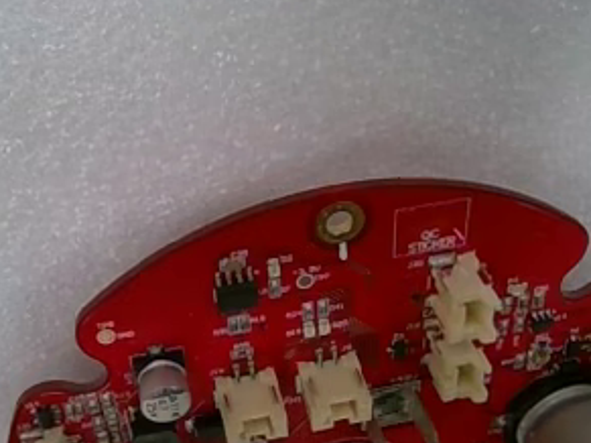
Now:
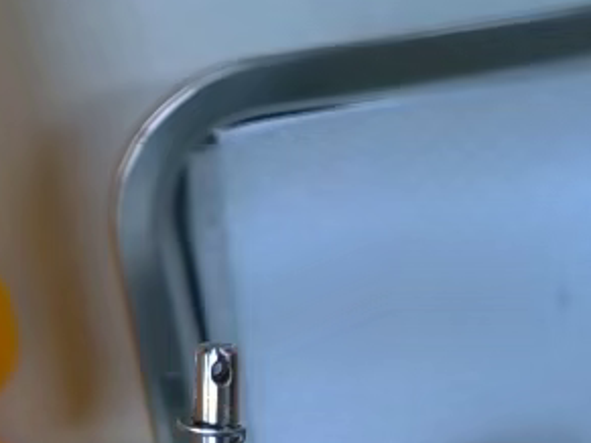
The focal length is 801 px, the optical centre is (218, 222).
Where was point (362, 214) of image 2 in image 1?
out of view
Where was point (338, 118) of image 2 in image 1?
out of view
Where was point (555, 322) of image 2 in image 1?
out of view
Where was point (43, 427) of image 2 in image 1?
out of view
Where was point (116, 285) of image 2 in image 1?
out of view
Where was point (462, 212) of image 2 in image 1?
out of view
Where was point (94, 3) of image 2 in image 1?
out of view
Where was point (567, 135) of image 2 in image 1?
out of view
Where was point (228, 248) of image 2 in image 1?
out of view
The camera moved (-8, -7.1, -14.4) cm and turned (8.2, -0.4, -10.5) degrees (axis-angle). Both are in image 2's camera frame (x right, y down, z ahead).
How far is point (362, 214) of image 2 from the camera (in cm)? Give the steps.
Same point in image 1: out of view, so can't triangulate
Depth ≈ 22.3 cm
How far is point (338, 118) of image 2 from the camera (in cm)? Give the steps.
Same point in image 1: out of view, so can't triangulate
Depth ≈ 21.5 cm
